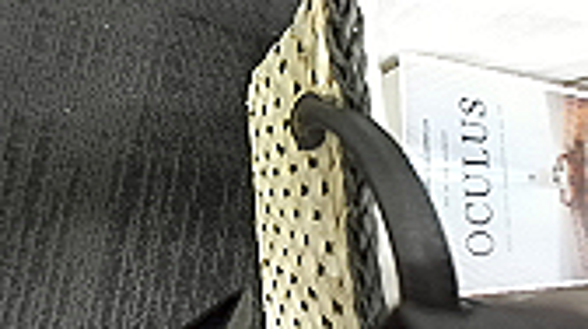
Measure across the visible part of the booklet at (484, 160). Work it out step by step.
True span ≈ 17.2 cm
Edges: (484, 71), (484, 292)
Span in pixels = 292 − 71 = 221 px
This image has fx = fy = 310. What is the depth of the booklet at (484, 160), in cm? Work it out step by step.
Depth = focal length × true span / span in pixels = 310 × 17.2 / 221 = 24.1 cm
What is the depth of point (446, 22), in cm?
19.3
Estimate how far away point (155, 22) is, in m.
0.266
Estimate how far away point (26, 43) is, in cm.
23.1
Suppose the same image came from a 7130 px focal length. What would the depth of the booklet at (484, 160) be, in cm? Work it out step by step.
Depth = focal length × true span / span in pixels = 7130 × 17.2 / 221 = 554.9 cm
